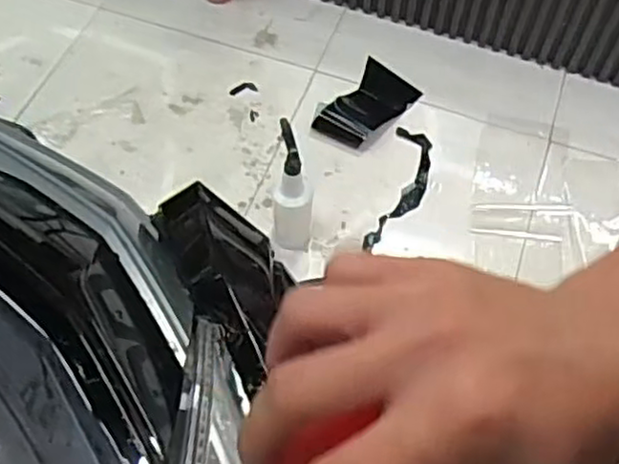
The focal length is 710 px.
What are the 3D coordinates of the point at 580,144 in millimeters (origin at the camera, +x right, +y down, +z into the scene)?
(642, -207, 1653)

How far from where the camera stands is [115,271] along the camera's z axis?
0.379m

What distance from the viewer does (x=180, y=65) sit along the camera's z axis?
69.66 inches

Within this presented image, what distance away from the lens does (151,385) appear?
335mm

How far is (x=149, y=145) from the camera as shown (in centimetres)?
168.6

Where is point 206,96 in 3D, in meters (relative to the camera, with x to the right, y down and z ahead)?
(-0.250, -0.331, 1.751)

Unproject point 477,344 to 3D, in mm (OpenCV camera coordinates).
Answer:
(51, 34, 213)

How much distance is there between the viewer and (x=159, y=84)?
68.35 inches

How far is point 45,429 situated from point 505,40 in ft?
5.633

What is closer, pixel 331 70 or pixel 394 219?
pixel 394 219

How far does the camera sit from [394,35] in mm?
1849

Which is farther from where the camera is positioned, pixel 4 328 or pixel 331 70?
pixel 331 70

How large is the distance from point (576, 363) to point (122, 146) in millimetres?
1566

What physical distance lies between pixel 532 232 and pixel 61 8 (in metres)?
1.305

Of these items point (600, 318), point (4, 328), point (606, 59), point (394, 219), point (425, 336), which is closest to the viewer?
point (425, 336)

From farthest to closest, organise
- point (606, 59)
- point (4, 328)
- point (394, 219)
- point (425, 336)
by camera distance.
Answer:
1. point (606, 59)
2. point (394, 219)
3. point (4, 328)
4. point (425, 336)

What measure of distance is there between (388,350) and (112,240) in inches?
9.32

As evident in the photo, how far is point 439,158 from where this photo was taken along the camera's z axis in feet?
5.450

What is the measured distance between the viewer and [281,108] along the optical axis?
1.720 meters

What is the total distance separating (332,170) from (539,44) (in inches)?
24.52

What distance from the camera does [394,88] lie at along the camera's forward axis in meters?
1.778

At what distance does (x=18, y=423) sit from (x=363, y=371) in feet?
0.469

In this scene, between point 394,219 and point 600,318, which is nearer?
point 600,318
